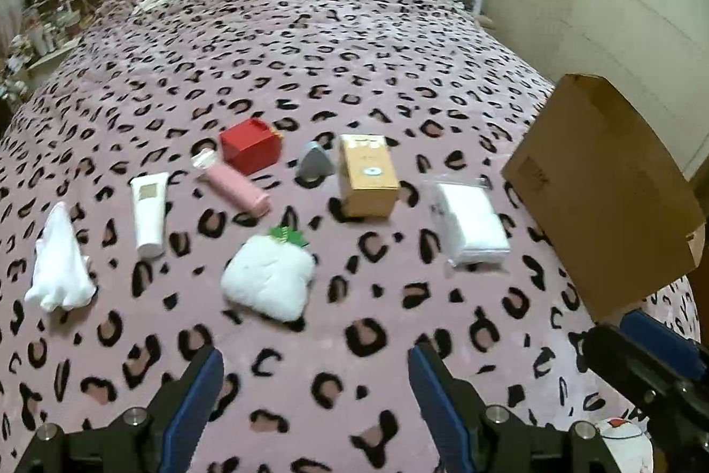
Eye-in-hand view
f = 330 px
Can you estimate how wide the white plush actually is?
About 6.9 centimetres

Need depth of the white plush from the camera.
About 26.5 centimetres

